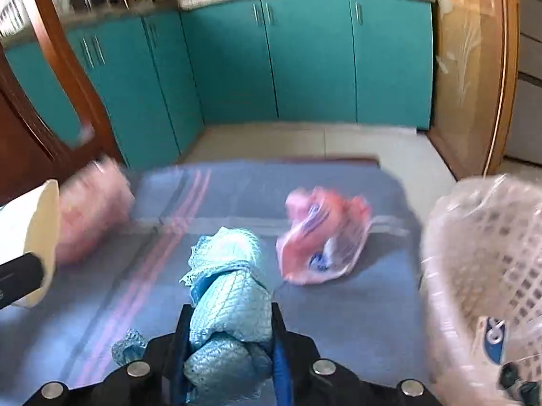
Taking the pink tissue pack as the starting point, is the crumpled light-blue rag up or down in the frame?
down
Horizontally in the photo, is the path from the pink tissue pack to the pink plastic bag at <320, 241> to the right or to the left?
right
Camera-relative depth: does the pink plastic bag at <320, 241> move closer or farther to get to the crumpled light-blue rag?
closer
